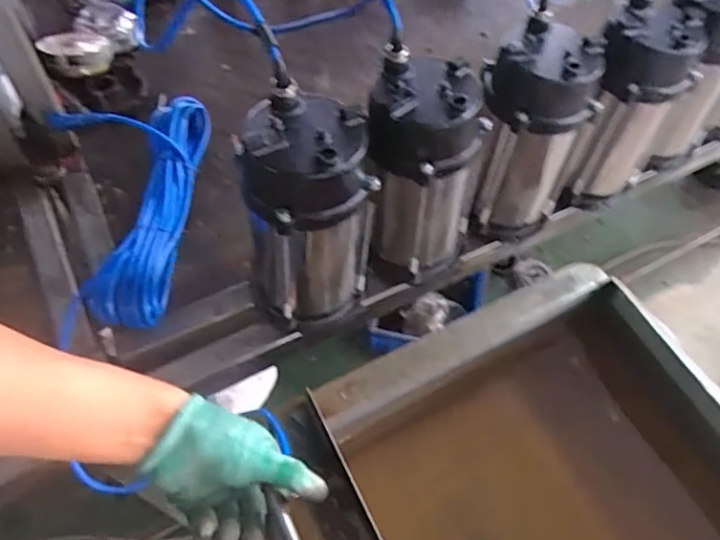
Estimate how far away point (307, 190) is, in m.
0.54
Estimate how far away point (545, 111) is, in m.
0.63
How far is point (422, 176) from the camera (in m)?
0.58
